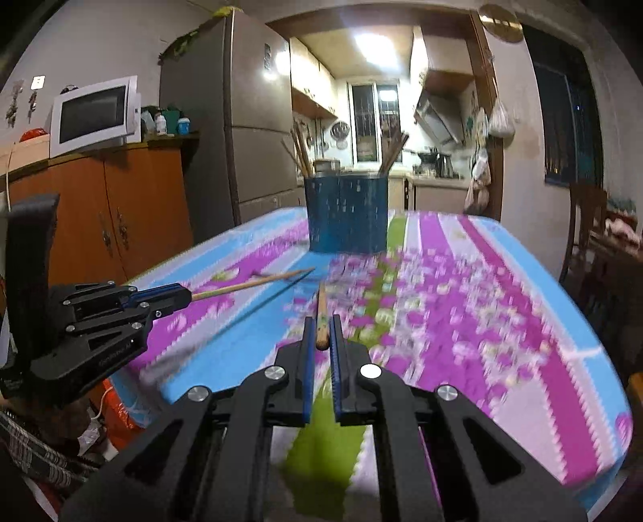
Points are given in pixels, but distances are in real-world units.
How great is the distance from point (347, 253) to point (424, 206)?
4.801 feet

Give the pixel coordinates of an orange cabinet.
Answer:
[101,209]

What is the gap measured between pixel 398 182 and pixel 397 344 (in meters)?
3.071

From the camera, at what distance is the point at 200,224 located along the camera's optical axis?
1141 millimetres

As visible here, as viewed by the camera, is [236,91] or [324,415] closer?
[324,415]

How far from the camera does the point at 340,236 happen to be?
0.433 meters

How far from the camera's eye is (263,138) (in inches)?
43.12

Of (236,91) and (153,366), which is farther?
(236,91)

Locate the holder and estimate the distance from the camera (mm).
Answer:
(347, 215), 412 mm

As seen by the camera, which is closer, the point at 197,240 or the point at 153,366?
the point at 153,366

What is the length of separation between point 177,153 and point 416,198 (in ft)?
5.078

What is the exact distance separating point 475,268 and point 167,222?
1.105 metres

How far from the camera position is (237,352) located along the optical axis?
22.3 centimetres

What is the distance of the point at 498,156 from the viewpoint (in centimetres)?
114.0

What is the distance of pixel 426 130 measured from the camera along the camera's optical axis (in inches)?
113.39

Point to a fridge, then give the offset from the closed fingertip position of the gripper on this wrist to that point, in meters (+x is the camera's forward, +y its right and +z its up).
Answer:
(245, 133), offset (0.842, -0.356, 0.643)

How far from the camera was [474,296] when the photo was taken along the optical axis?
28.2 centimetres

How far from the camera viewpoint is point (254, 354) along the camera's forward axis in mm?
221

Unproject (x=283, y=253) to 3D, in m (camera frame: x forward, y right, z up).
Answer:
(0.471, -0.077, 0.023)

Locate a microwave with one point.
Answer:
(95, 117)

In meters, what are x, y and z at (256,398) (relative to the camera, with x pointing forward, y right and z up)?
(0.066, -0.021, -0.041)
